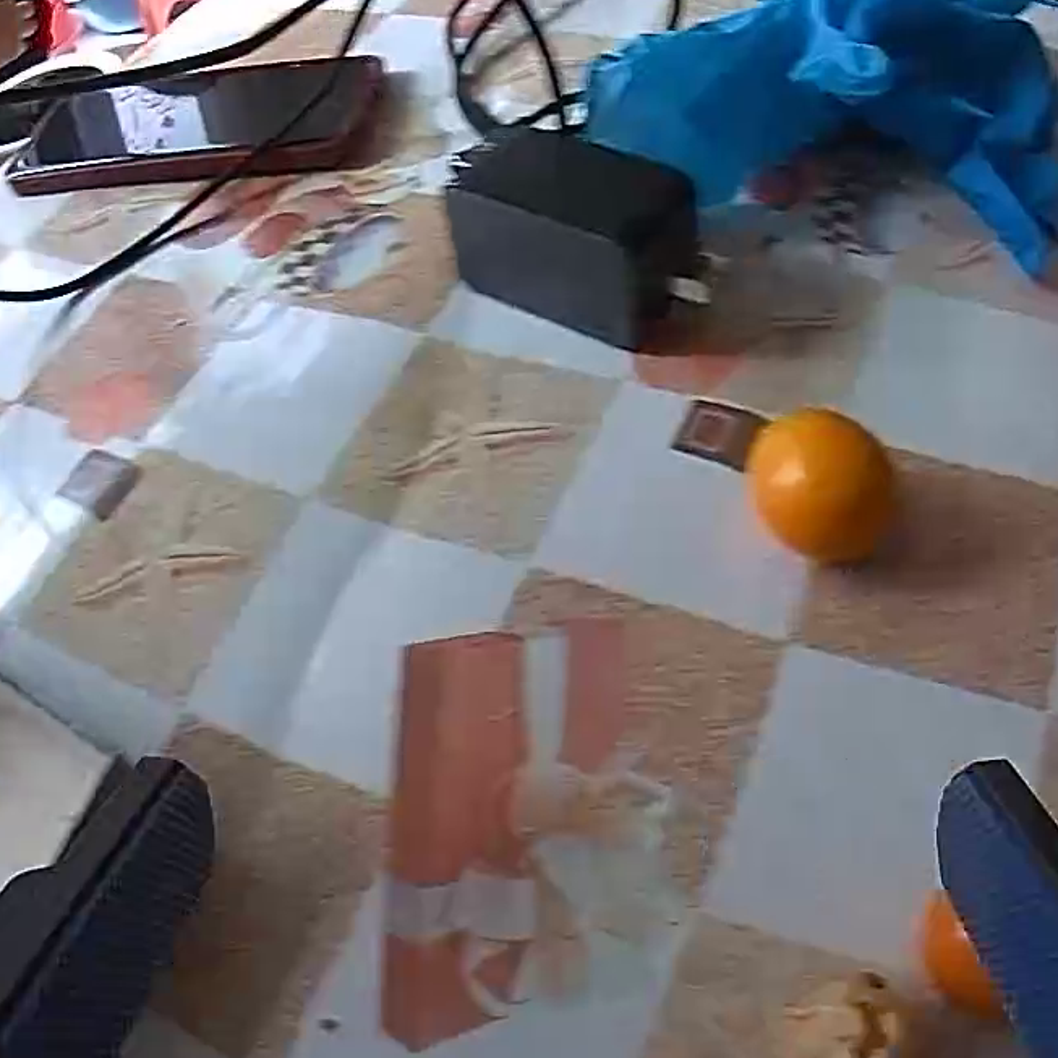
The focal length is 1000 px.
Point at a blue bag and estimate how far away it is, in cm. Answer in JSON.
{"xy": [848, 76], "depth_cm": 26.9}
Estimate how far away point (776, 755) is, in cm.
20.2
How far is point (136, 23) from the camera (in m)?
1.38
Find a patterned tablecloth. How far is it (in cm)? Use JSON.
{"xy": [564, 522], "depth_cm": 24.3}
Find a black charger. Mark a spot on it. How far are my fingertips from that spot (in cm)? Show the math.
Where the fingertips would meet: at (580, 768), depth ≈ 12.9 cm
Black charger: at (575, 238), depth ≈ 25.6 cm
Ahead = object depth − fingertip depth = 25.6 − 12.9 = 12.7 cm
Right of the fingertips ≈ 0.0 cm
Down from the fingertips ≈ -10.3 cm
Distance = √(ahead² + right² + down²) = √(12.7² + 0.0² + (-10.3)²) = 16.4 cm
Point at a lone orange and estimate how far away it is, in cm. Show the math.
Pixel: (819, 482)
Edge pixels: (749, 447), (890, 524)
Size in pixels = √((890 − 749)² + (524 − 447)²) = 161 px
True size ≈ 3.6 cm
Depth = focal length × true size ÷ size in pixels = 1000 × 3.6 ÷ 161 = 22.4 cm
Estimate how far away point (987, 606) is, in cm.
21.9
